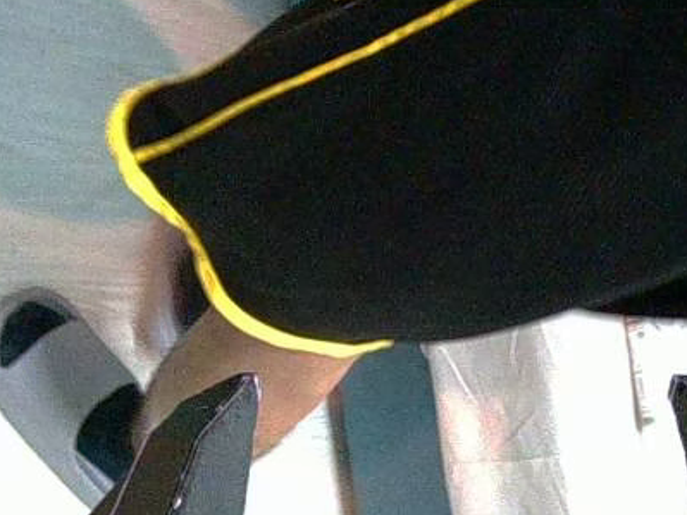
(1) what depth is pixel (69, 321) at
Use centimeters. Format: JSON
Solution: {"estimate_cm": 65.1}
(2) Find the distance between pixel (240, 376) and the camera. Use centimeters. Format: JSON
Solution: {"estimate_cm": 10.8}
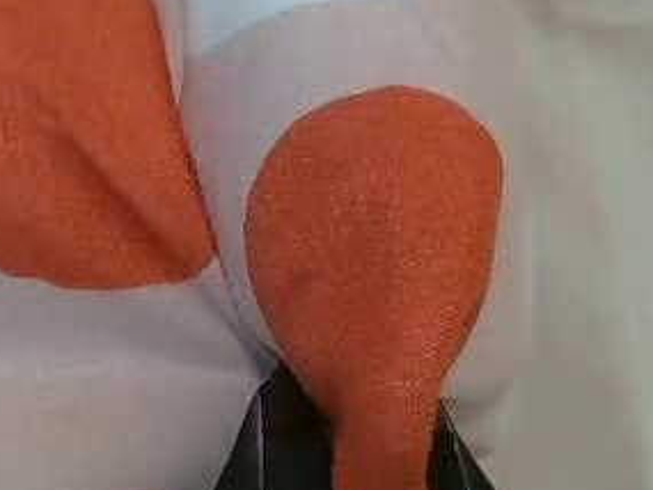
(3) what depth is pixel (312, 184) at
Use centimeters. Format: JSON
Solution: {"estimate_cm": 8.8}
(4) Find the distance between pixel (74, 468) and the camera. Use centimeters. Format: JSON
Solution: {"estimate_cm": 9.4}
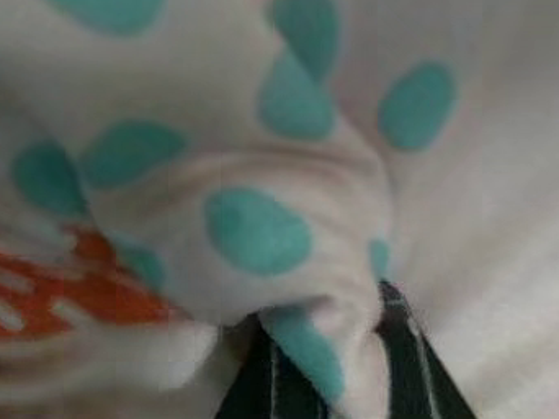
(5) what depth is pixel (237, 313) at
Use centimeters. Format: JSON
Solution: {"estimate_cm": 7.0}
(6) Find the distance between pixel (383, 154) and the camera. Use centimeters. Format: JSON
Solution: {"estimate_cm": 8.7}
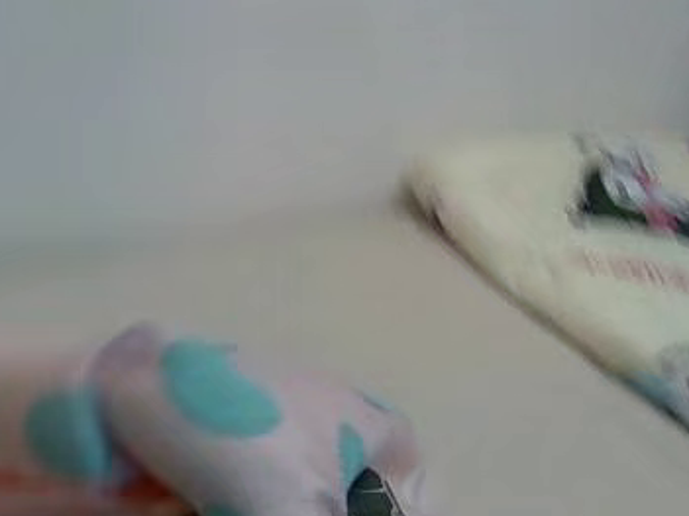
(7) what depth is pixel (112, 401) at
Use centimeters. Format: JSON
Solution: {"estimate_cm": 8.1}
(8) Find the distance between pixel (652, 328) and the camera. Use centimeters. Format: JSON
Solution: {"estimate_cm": 84.2}
